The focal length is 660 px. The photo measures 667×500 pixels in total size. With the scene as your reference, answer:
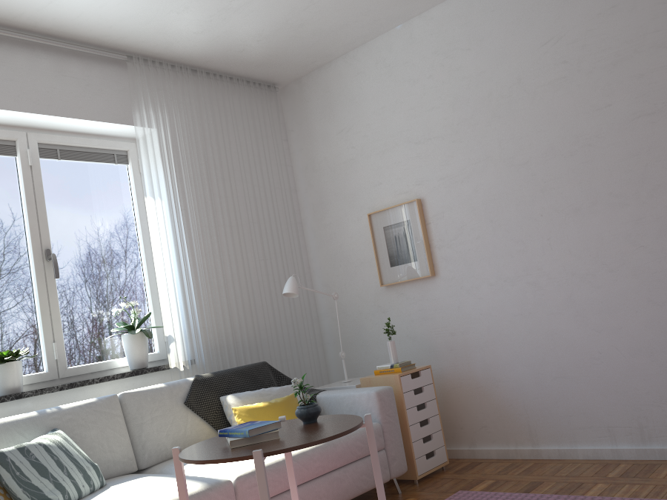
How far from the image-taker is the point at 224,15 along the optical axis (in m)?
3.93

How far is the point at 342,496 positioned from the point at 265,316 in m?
1.59

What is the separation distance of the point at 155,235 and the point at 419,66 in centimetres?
204

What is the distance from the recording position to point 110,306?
408cm

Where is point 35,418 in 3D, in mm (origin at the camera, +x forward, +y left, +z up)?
(3045, 1377, -782)

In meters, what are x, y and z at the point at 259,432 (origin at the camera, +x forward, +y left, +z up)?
(2.08, 0.24, -0.58)

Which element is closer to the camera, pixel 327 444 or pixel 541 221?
pixel 327 444

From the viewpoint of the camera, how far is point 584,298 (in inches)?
145

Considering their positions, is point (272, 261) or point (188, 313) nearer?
point (188, 313)

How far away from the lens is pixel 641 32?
345 cm

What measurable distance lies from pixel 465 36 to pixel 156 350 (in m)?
2.80

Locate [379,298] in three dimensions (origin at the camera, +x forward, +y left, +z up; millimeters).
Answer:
(4660, -324, -342)

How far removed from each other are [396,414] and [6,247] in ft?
7.82

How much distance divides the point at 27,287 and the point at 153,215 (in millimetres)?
824

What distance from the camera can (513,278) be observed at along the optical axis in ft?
13.0

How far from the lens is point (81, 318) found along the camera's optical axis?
155 inches

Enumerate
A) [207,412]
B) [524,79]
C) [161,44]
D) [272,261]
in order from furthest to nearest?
[272,261]
[161,44]
[524,79]
[207,412]

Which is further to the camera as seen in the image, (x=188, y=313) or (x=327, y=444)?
(x=188, y=313)

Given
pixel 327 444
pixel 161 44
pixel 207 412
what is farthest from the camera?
pixel 161 44

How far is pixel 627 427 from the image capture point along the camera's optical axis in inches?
140

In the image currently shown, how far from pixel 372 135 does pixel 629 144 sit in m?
1.75

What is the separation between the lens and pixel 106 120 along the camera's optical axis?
4032 millimetres

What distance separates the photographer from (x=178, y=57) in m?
4.37
